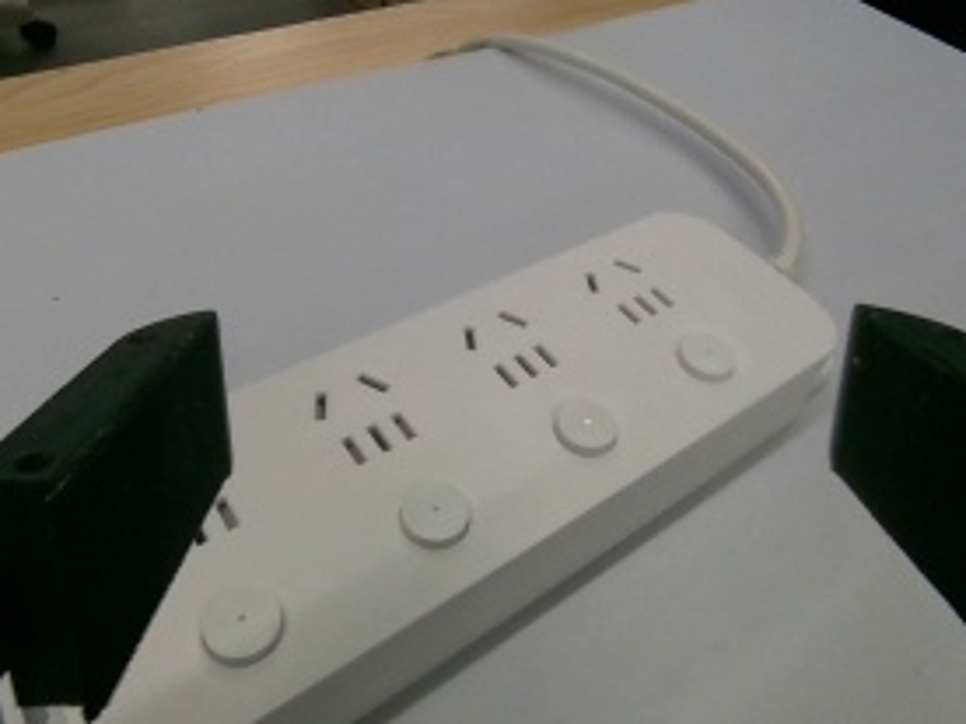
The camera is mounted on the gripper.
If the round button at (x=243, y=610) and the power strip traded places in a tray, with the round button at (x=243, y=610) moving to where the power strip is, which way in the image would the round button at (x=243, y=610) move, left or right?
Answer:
right
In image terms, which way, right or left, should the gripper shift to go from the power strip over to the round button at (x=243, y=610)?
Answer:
left
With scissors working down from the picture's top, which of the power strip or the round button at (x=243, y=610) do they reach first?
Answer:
the power strip
